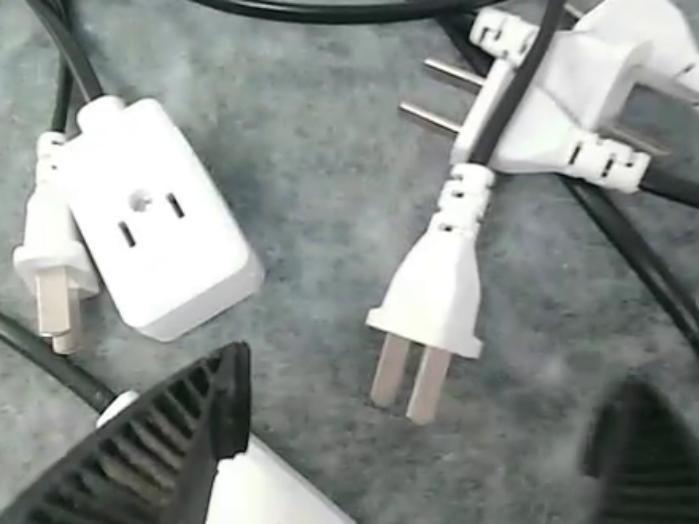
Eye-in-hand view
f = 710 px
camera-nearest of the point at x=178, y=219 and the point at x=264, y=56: the point at x=178, y=219
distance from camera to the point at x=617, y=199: 16 cm
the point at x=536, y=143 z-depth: 15 cm
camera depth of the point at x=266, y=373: 16 cm
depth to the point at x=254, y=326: 16 cm
